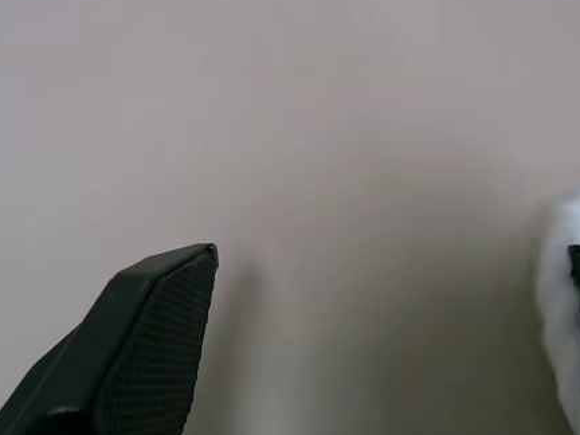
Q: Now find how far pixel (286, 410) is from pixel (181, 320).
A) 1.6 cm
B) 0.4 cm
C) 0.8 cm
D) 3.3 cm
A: D
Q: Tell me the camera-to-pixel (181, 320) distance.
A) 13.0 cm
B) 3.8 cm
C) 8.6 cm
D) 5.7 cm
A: C
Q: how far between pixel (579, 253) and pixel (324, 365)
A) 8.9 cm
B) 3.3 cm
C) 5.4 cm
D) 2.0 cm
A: C
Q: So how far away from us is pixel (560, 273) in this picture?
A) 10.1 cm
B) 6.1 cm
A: A
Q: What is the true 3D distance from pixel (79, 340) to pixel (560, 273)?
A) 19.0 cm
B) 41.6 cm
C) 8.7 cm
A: C
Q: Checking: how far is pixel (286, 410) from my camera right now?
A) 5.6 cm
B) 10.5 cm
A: B
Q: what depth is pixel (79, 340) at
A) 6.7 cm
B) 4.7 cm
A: A
